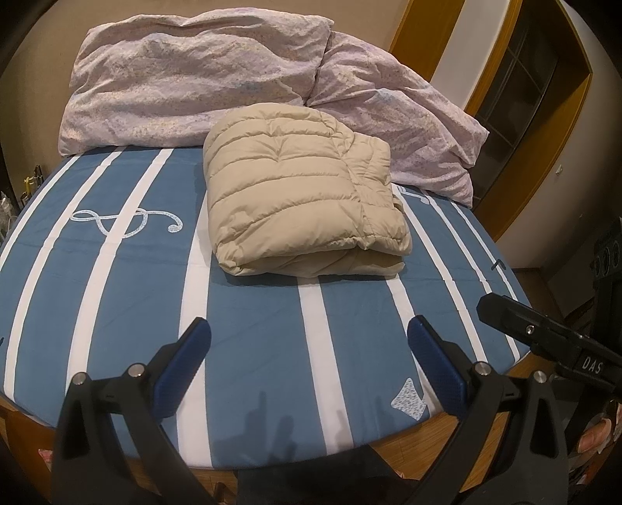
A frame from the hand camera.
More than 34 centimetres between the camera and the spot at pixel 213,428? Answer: No
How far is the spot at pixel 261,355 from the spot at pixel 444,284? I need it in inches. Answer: 12.8 inches
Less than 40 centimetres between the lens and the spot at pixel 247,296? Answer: Yes
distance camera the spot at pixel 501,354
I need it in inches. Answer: 11.7 inches
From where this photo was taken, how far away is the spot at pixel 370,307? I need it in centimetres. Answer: 29.6 centimetres
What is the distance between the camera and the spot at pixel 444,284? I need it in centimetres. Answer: 37.1 centimetres
